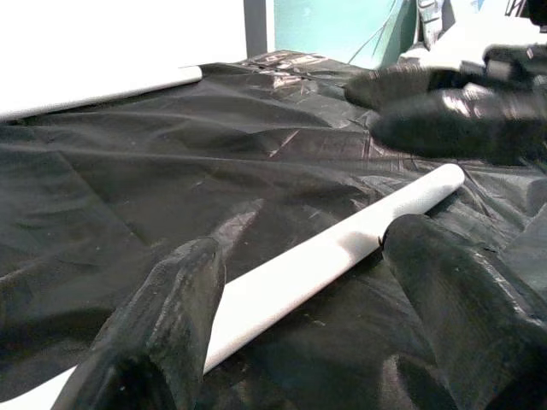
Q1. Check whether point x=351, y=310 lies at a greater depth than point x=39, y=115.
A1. no

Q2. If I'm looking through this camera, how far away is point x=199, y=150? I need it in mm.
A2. 386 mm

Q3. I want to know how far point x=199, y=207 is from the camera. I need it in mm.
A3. 307 mm

